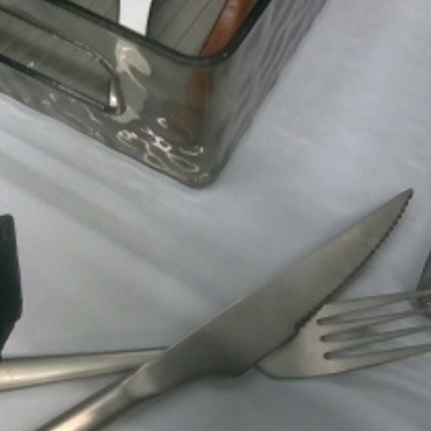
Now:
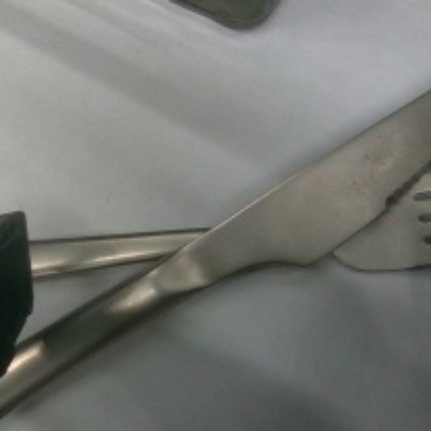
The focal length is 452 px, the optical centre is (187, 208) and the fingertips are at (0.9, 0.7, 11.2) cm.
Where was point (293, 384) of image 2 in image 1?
out of view
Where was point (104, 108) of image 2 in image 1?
[93, 249]
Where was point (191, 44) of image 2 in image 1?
[159, 199]
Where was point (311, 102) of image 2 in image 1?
[247, 245]
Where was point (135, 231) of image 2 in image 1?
[112, 348]
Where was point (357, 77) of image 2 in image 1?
[281, 225]
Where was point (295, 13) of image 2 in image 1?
[237, 174]
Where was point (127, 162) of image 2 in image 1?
[108, 293]
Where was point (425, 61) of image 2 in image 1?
[332, 211]
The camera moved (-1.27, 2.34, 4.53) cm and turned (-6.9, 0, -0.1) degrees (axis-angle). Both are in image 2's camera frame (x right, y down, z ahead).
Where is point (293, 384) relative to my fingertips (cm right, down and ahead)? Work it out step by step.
Match in image 1: out of view, so can't triangulate
Estimated depth ≈ 10.6 cm
Right of the camera = (x - centre x) · depth / focal length = (293 - 187) · 10.6 / 452 = 2.5 cm
Down from the camera = (y - centre y) · depth / focal length = (384 - 208) · 10.6 / 452 = 4.1 cm
Offset = (right, down, depth) - fingertips = (2.5, 4.1, 10.6) - (0.9, 0.7, 11.2) = (1.6, 3.4, -0.6) cm
Between the fingers? no
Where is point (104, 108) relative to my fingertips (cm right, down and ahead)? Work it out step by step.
Match in image 1: (93, 249)
Lens distortion: small
Without the rotation = (93, 249) rotated by (6.9, 0, 0.1) degrees = (93, 194)
Shift in y = 194 - 108 = 86 px
Pixels from centre = 194 - 208 = -14 px
Depth = (focal length · move down - pixels from centre · move ahead) / shift = (452 · 2.34 - (-14) · 4.53) / 86 = (1057.68 - (-63.42)) / 86 = 1121.1 / 86 = 13.0 cm
Right of the camera = (x - centre x) · depth / focal length = (104 - 187) · 13.0 / 452 = -2.4 cm
Down from the camera = (y - centre y) · depth / focal length = (108 - 208) · 13.0 / 452 = -2.9 cm
Offset = (right, down, depth) - fingertips = (-2.4, -2.9, 13.0) - (0.9, 0.7, 11.2) = (-3.3, -3.6, 1.8) cm
Between the fingers? no
